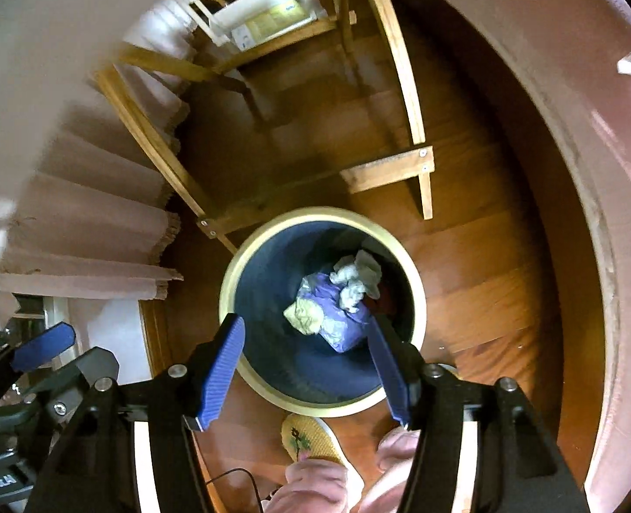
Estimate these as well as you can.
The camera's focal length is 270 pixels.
How far does the camera sit from the surface at (236, 105)? Round it.
Answer: 0.66 m.
What's the camera's distance to the bin at (227, 286)? Round it.
Answer: 0.31 m.
How far is the surface at (161, 322) from where the picture was taken? Round it.
Answer: 0.63 m.
Estimate depth: the surface at (319, 114). Round it.
Answer: 0.58 m.
Which is nearer in depth, the surface at (305, 315) or the surface at (156, 234)?
Answer: The surface at (305, 315).
